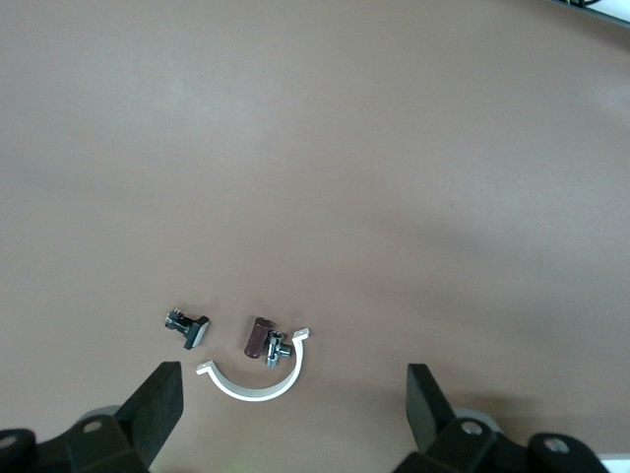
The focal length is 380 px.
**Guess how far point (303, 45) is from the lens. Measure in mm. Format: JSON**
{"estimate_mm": 550}

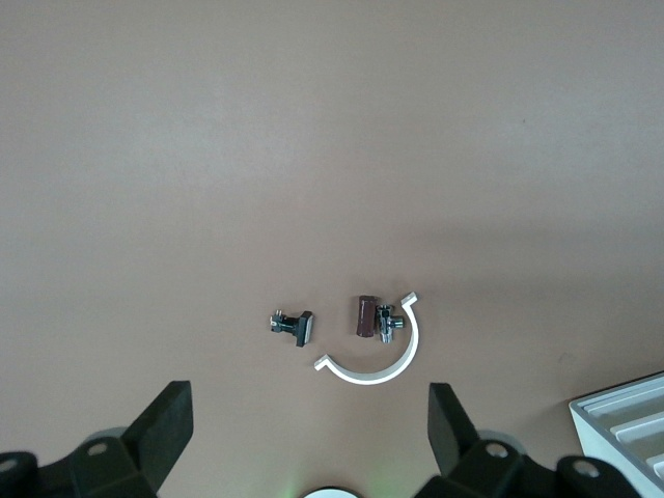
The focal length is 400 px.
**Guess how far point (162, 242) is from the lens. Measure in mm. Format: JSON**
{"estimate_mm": 640}

